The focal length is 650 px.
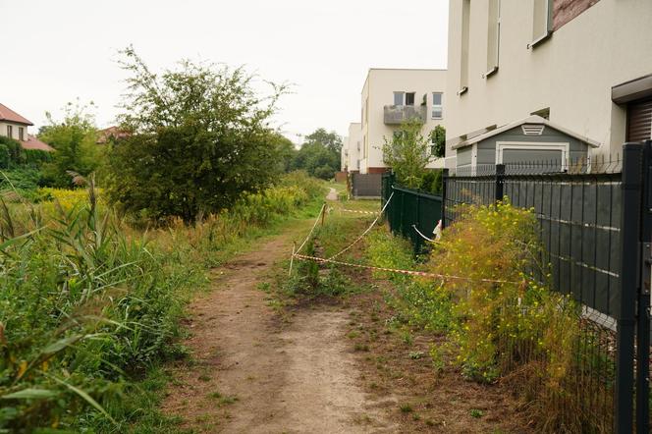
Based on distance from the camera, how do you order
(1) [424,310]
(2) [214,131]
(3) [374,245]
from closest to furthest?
(1) [424,310] < (3) [374,245] < (2) [214,131]

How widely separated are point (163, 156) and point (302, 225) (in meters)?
6.06

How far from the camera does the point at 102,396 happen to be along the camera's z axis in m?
2.49

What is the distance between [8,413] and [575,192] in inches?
154

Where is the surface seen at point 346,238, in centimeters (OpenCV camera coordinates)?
(51, 54, 1652)

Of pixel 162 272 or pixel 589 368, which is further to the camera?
pixel 162 272

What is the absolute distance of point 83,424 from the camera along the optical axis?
4289 millimetres

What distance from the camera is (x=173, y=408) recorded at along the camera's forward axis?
4957mm

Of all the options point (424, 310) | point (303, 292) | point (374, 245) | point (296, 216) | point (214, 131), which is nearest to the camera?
point (424, 310)

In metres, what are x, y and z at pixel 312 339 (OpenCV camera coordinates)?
(-0.15, 1.34, 7.07)

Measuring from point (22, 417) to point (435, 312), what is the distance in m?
5.75

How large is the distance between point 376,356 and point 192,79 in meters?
11.9

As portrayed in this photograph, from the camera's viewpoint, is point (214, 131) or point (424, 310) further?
point (214, 131)

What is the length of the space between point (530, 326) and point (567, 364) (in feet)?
1.92

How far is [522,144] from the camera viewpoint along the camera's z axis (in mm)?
9781

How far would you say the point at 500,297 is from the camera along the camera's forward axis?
192 inches

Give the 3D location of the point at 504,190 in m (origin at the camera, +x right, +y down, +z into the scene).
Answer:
(1.77, -0.26, 6.40)

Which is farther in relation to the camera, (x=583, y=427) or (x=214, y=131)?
(x=214, y=131)

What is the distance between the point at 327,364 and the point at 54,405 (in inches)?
159

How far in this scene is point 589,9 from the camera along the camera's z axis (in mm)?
9117

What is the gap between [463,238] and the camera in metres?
5.18

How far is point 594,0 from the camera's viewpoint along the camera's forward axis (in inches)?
355

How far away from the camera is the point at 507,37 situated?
1305 cm
